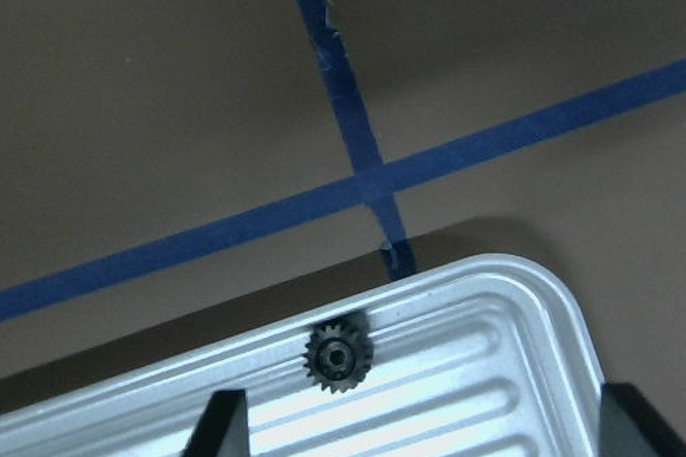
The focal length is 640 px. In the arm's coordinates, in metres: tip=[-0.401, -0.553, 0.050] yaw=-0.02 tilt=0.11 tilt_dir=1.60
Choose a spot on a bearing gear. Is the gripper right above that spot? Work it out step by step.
Bearing gear: at (337, 348)
Where the gripper would land: (410, 350)
Error right in the picture: about -0.024 m
Error up in the picture: about 0.003 m
Picture right, in the arm's axes = (cos(yaw), sin(yaw)) = (cos(-0.02), sin(-0.02)) = (1.000, -0.020)
Picture up, in the arm's axes = (-sin(yaw), cos(yaw)) = (0.020, 1.000)
Move = error right * picture right + error up * picture up = -0.024 * (1.000, -0.020) + 0.003 * (0.020, 1.000) = (-0.024, 0.003) m
Target = tip + move = (-0.401, -0.553) + (-0.024, 0.003) = (-0.425, -0.550) m
Distance to move = sqrt((-0.024)^2 + 0.003^2) = 0.024 m
Lined up (within 0.02 m)? 0.024 >= 0.02, so no
